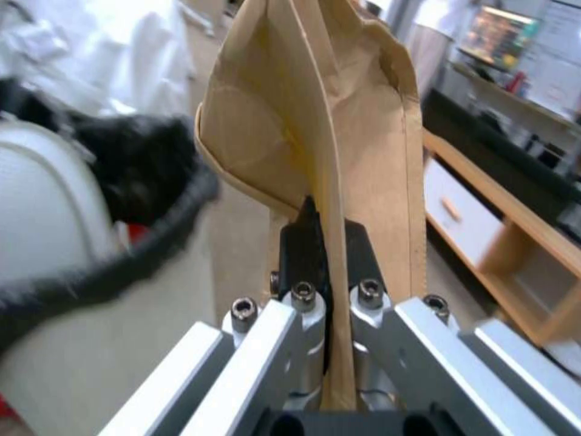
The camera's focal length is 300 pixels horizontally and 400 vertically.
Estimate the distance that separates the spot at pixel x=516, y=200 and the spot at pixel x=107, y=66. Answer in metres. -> 1.711 m
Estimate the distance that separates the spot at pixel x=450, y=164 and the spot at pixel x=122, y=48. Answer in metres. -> 1.525 m
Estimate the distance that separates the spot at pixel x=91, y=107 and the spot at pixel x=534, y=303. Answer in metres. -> 1.700 m
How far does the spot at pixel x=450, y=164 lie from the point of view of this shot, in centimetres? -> 154.1 cm
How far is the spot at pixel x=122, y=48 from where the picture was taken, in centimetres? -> 51.9 cm
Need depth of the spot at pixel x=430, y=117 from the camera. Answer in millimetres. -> 2009 mm
